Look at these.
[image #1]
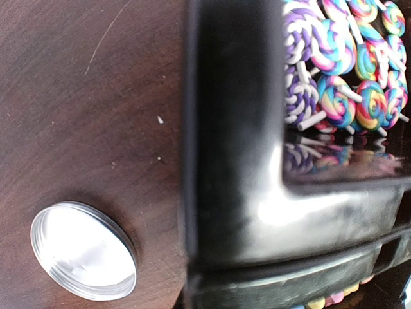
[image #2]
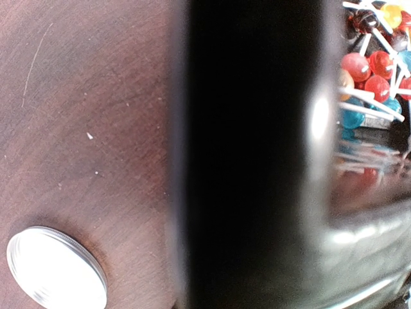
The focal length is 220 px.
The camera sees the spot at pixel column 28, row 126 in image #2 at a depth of 101 mm.
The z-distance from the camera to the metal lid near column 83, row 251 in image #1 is 133 mm.
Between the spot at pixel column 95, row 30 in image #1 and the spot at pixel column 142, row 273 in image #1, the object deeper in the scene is the spot at pixel column 142, row 273 in image #1.
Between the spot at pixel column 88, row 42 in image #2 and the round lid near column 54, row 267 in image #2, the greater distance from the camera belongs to the round lid near column 54, row 267 in image #2.
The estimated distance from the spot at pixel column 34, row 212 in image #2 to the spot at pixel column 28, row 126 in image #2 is 59 mm.
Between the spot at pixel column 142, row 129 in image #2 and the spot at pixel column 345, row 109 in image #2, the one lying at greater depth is the spot at pixel column 142, row 129 in image #2.
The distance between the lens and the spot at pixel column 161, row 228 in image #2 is 129 mm.
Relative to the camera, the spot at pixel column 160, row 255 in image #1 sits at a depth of 139 mm.
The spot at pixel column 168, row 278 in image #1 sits 145 mm from the camera.
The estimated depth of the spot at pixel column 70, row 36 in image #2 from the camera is 94 mm.
